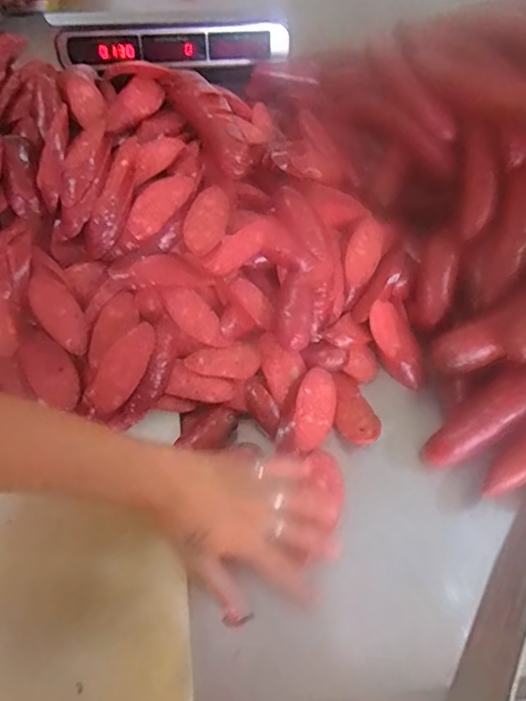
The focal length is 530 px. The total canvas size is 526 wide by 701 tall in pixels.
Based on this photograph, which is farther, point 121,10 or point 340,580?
point 121,10

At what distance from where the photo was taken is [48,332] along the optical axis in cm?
47.4

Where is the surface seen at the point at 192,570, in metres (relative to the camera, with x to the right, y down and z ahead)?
(-0.055, 0.171, 0.430)

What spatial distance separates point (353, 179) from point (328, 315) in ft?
0.75

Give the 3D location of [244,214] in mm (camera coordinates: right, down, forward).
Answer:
(-20, -141, 544)

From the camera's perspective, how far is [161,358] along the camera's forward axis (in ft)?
1.63

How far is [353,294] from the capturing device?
56.7 centimetres

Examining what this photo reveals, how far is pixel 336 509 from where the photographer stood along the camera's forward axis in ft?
1.53

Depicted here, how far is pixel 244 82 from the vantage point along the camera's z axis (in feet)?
2.77

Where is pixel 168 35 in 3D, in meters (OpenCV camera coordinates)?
(-0.143, -0.477, 0.780)

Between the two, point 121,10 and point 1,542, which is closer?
point 1,542

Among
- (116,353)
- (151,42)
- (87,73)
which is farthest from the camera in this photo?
(151,42)

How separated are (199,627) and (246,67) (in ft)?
2.52

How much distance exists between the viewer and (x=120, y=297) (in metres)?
0.50

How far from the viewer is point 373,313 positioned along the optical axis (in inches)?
21.31

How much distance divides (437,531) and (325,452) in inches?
4.73

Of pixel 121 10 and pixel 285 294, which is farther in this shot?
pixel 121 10

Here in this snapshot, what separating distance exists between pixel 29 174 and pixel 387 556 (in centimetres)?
49.3

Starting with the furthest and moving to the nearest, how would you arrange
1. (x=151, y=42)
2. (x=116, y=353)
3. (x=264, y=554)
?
1. (x=151, y=42)
2. (x=116, y=353)
3. (x=264, y=554)

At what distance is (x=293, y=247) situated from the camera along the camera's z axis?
543mm

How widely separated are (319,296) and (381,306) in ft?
0.22

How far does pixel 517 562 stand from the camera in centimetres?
34.1

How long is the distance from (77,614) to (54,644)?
2.4 cm
